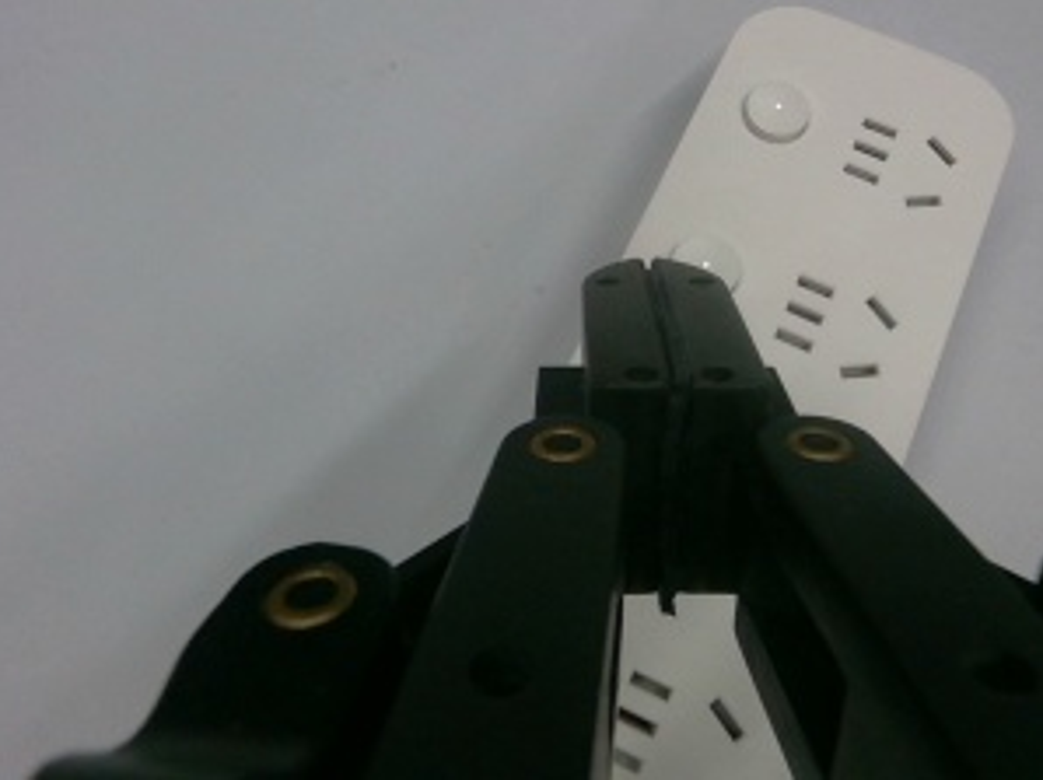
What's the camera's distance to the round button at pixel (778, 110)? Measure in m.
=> 0.171 meters or so.
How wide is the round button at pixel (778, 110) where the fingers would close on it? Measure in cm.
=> Somewhere near 1.5 centimeters.
